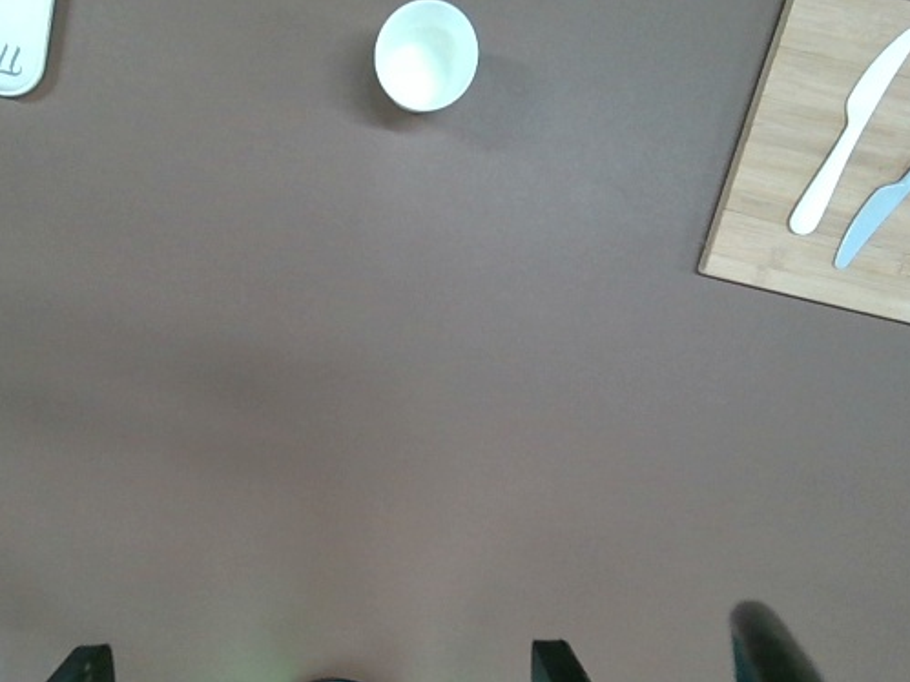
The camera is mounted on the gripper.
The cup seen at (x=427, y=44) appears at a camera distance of 0.54 m.
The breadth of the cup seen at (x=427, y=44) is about 0.08 m.
